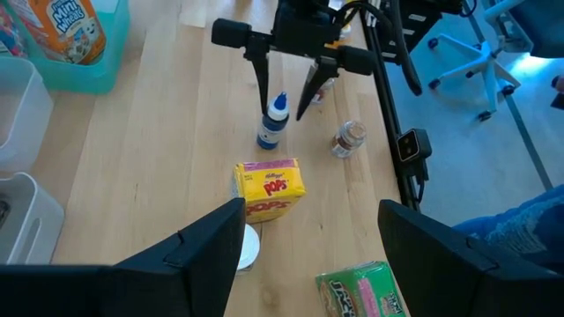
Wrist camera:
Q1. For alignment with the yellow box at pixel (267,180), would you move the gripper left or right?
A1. Left

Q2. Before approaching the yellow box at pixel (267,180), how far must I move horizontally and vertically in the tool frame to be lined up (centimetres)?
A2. 2.8 cm left, 6.0 cm down

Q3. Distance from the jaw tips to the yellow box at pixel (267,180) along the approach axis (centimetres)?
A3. 16.4 cm

